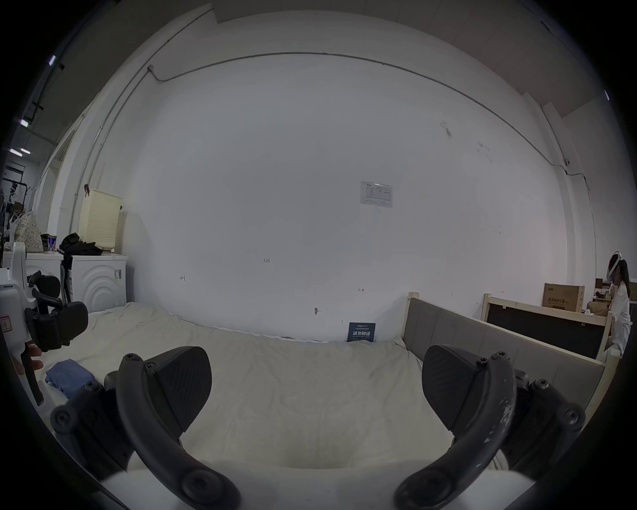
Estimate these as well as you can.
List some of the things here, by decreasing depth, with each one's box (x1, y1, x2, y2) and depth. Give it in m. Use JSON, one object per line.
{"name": "white paper notice", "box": [360, 181, 392, 208], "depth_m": 1.180}
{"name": "dark blue sign", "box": [347, 322, 375, 342], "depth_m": 1.141}

